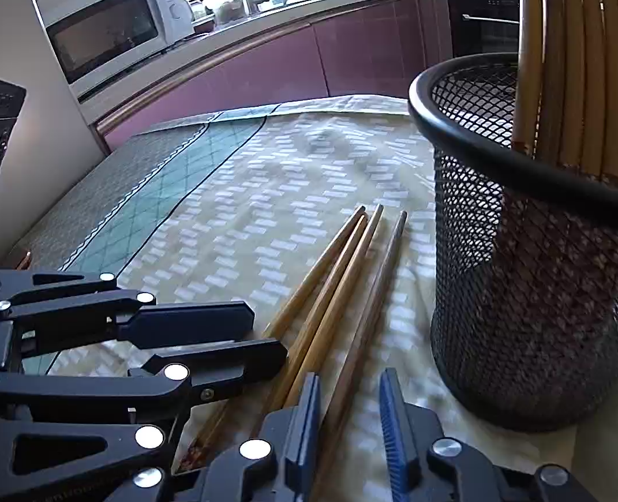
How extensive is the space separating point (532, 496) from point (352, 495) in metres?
0.063

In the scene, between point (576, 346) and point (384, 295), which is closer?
point (576, 346)

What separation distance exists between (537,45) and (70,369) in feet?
0.889

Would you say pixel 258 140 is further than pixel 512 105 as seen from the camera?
Yes

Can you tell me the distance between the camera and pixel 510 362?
8.0cm

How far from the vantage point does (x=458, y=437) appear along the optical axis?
9.9 cm

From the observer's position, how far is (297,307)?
0.160 metres

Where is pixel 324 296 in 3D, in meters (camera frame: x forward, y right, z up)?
(0.157, 0.007, -0.020)

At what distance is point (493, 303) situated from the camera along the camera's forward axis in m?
0.074

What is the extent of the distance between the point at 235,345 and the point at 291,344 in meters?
0.030

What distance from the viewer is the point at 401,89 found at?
1.624 meters

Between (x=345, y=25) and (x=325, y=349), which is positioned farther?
(x=345, y=25)

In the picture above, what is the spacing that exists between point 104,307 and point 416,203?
6.45 inches

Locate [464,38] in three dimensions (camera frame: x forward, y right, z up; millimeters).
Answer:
(1797, 918, 1383)

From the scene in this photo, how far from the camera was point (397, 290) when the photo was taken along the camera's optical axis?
15.2cm

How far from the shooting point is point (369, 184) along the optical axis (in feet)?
0.712

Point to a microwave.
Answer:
[114,27]

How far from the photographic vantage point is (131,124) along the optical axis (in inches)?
23.05
